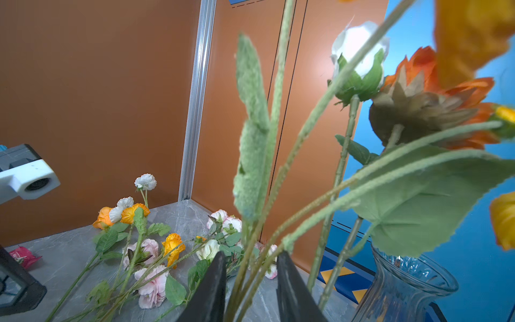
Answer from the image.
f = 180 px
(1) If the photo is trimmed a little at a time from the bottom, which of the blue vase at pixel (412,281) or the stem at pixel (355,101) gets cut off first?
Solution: the blue vase
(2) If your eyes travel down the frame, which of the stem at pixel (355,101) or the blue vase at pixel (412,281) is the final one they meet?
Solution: the blue vase
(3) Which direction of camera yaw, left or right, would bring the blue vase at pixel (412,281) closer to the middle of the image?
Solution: right
